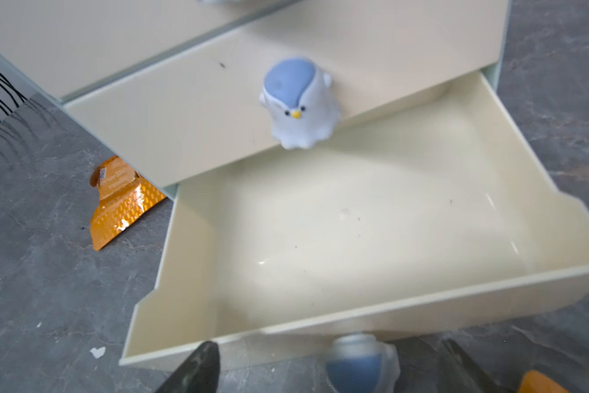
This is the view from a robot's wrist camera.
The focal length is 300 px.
Could you tell me how far to the left or right the orange crinkly foil packet @ (121, 203) is from the fingers? (in mm)
About 159 mm left.
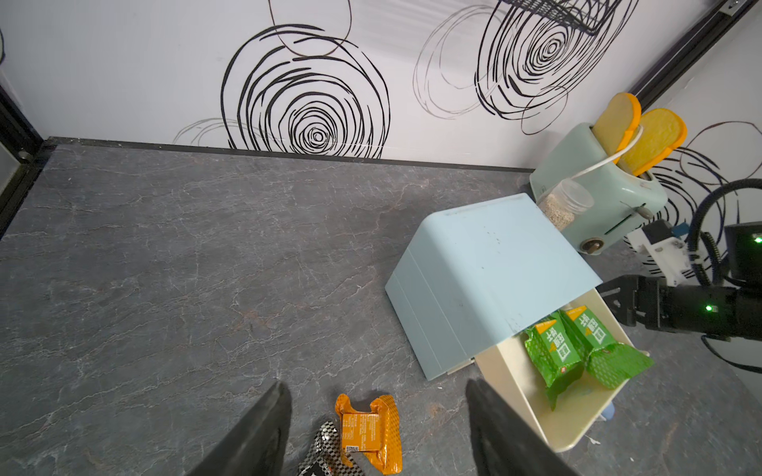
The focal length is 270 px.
Could you tell me how far to the left or right the black cookie @ (320, 449) is from the fingers? (in mm)
About 59 mm left.
